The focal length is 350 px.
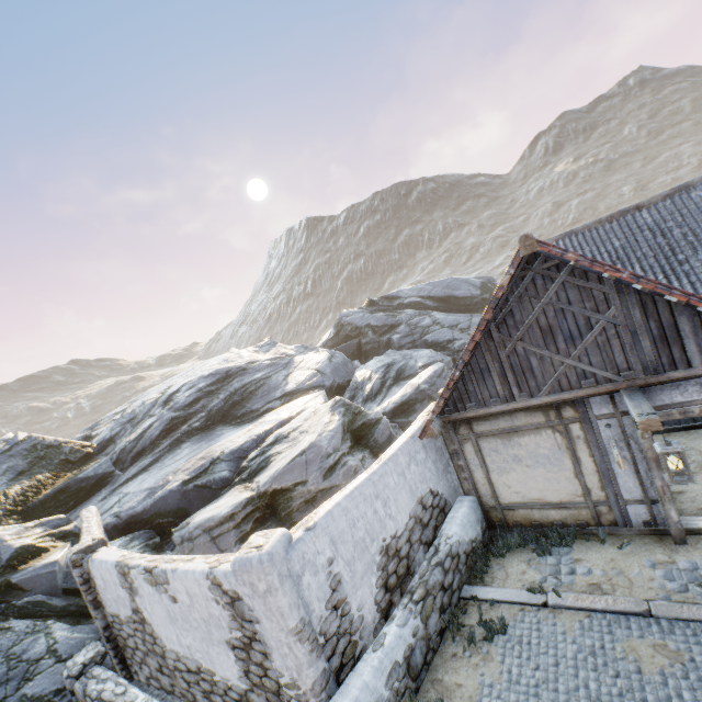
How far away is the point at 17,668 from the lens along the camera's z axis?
7715 mm

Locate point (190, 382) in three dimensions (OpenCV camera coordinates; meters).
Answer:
(-9.54, 1.86, 20.84)

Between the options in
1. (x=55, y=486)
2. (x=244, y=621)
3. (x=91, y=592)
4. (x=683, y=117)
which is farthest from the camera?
(x=683, y=117)

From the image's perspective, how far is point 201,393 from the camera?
63.3ft

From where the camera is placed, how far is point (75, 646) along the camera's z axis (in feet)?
27.0

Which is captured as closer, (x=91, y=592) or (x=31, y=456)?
(x=91, y=592)

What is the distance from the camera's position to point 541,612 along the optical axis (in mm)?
5969

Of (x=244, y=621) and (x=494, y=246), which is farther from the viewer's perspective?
(x=494, y=246)

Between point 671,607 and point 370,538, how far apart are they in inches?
181

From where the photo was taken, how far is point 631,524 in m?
6.75

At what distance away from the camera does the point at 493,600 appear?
6.45 m

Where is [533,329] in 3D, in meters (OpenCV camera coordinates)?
(3.40, -0.40, 6.54)

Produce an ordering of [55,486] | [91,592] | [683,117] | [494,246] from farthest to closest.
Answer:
[683,117]
[494,246]
[55,486]
[91,592]

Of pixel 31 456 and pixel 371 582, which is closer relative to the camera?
pixel 371 582

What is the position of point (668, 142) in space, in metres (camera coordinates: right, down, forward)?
(63.33, -41.67, 70.00)

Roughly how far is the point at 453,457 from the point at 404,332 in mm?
16654

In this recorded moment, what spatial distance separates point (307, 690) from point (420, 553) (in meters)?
3.05

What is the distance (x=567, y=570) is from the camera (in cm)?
654

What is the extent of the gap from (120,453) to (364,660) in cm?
1628

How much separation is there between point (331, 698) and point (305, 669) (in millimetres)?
620

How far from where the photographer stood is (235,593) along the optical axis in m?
5.06

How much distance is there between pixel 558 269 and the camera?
20.1ft

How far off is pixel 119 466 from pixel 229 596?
48.3 feet
